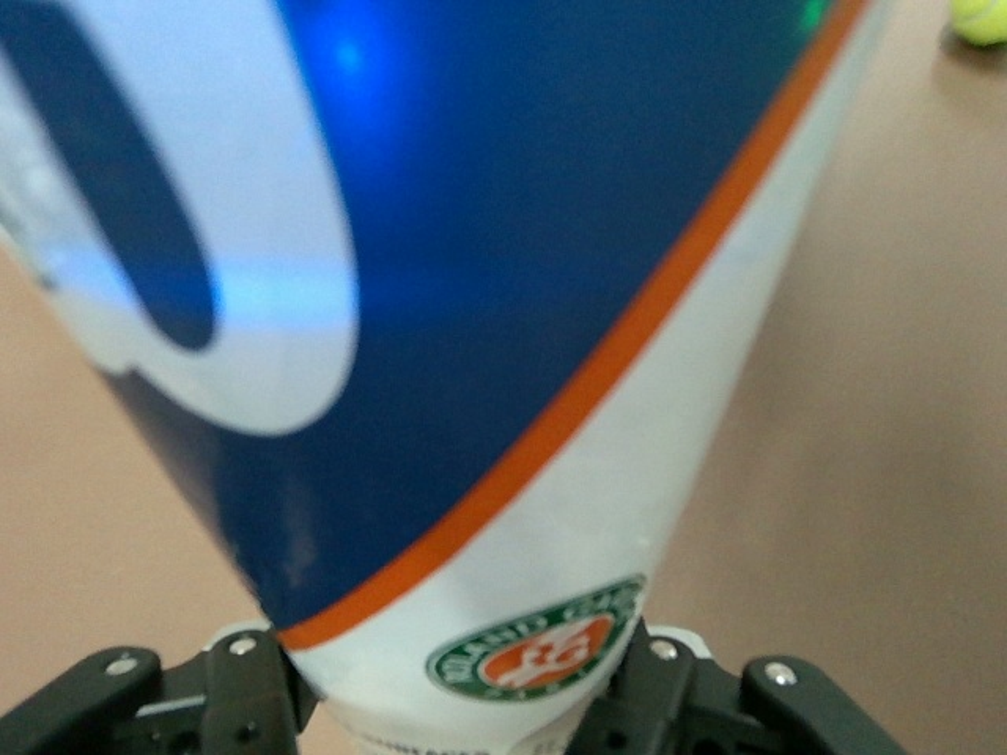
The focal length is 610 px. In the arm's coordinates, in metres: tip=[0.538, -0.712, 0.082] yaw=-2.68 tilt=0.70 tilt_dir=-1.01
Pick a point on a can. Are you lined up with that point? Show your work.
Can: at (417, 274)
Where the gripper would land if lowered straight down: (470, 614)
Gap right in the picture ≈ 0.016 m (as if seen from straight overhead; perspective puts the point's pixel left of the landing spot)
Gap up in the picture ≈ -0.004 m
Picture right, in the arm's axes = (cos(yaw), sin(yaw)) = (cos(-2.68), sin(-2.68)) = (-0.895, -0.445)
Picture up, in the arm's axes = (-sin(yaw), cos(yaw)) = (0.445, -0.895)
Move = gap right × picture right + gap up × picture up = 0.016 × (-0.895, -0.445) + (-0.004) × (0.445, -0.895) = (-0.016, -0.004) m
Target = tip + move = (0.538, -0.712) + (-0.016, -0.004) = (0.522, -0.716) m
Distance to move = √((-0.016)² + (-0.004)²) = 0.016 m
Lined up (within 0.02 m)? 0.016 < 0.02, so yes
